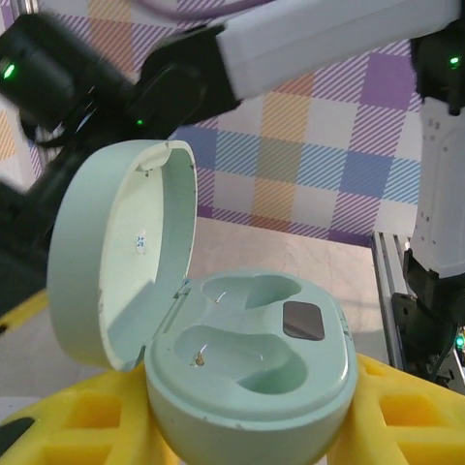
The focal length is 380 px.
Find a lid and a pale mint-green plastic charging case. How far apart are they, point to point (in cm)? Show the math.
Lid: at (124, 227), depth ≈ 8.0 cm
Pale mint-green plastic charging case: at (133, 319), depth ≈ 8.0 cm
Gap in the image plane ≈ 2.0 cm
Depth gap = 8.0 - 8.0 = 0.0 cm
Straight-line distance = √(gap in the image plane² + depth gap²) = √(2.0² + 0.0²) = 2.0 cm
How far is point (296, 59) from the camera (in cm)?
27.6
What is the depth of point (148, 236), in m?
0.092
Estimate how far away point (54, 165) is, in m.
0.269
